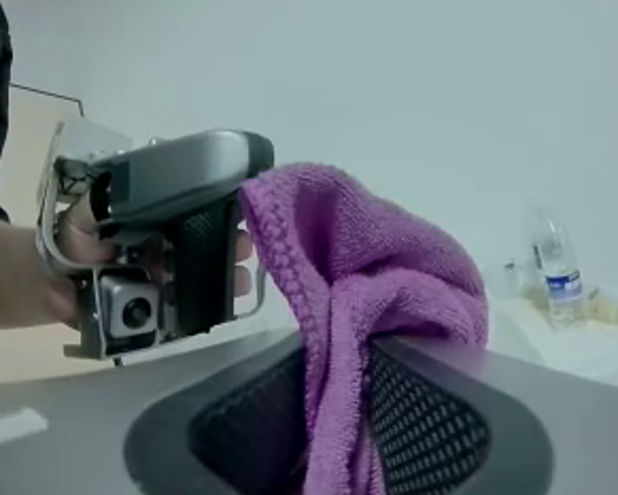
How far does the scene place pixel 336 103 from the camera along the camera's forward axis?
0.86 meters

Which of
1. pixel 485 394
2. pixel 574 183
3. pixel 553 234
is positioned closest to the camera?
pixel 485 394

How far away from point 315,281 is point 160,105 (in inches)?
48.35

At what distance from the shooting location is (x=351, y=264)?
103mm

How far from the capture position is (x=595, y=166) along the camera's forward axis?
0.66 metres

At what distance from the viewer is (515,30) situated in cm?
65.5

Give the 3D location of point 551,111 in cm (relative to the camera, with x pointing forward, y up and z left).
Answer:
(67.5, 34.6, -66.3)

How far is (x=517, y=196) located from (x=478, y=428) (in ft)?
2.91

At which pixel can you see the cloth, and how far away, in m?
[340, 338], 0.102 m

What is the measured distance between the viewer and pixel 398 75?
31.20 inches

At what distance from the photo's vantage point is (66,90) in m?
1.22

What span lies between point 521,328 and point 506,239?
295 mm

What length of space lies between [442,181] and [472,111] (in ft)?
0.70

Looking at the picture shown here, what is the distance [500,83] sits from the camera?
70.6 cm

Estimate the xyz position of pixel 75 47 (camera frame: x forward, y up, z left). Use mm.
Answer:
(1179, 860, 1147)

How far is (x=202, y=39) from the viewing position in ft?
3.18

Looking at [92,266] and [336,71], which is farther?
[336,71]

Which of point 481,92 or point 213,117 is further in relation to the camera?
point 213,117
